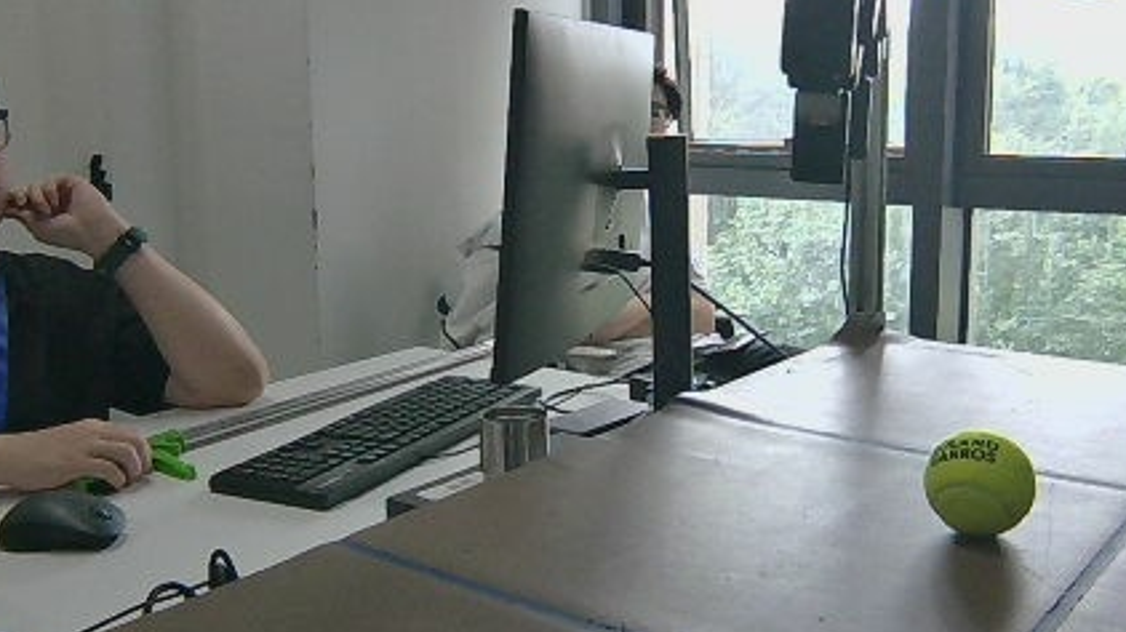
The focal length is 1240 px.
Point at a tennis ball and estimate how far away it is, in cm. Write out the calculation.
Location: (980, 481)
Opposite edges: (941, 443), (1018, 520)
Size in pixels = sqrt((1018 - 941)**2 + (520 - 443)**2) = 109 px
Actual size ~ 6.4 cm
Distance from the camera = focal length * actual size / size in pixels = 1240 * 6.4 / 109 = 72.8 cm
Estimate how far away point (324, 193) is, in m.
2.375
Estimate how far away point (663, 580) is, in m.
0.724
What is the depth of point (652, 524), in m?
0.821
